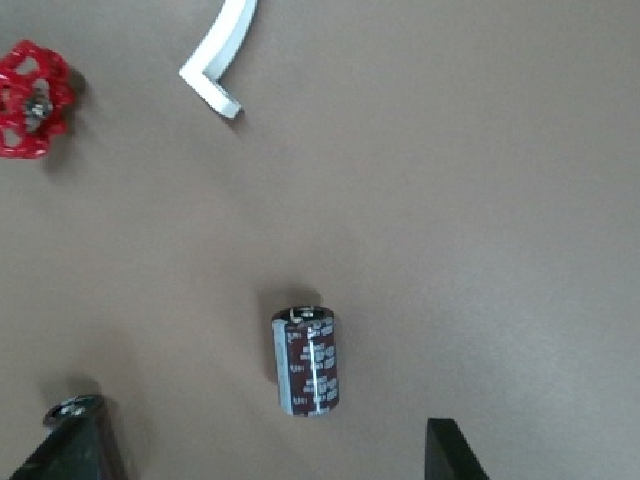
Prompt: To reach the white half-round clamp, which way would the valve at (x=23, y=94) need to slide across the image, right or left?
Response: right

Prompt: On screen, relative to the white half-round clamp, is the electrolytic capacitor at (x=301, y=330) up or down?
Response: down

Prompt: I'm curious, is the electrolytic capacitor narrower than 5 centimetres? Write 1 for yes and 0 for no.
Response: 1

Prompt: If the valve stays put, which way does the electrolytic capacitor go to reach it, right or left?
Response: left

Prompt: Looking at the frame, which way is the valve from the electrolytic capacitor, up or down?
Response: up

